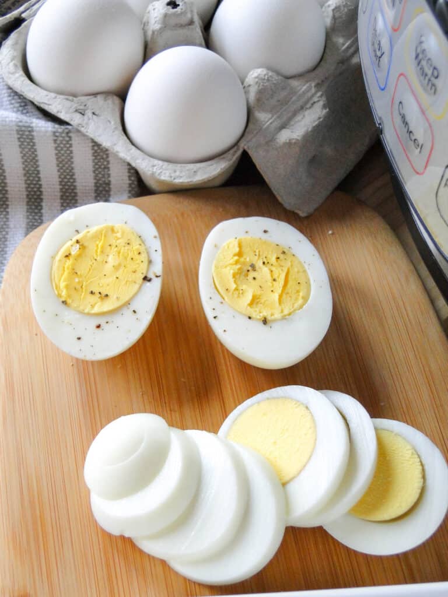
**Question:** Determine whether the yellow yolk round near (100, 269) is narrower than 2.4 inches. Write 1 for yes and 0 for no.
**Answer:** 1

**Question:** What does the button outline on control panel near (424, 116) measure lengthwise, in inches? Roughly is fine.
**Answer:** 1

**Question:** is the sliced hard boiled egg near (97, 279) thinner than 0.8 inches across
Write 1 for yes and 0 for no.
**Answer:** 0

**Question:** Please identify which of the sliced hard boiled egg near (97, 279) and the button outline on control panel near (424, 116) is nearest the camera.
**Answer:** button outline on control panel

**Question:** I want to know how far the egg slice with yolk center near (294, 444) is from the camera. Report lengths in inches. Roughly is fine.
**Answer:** 10

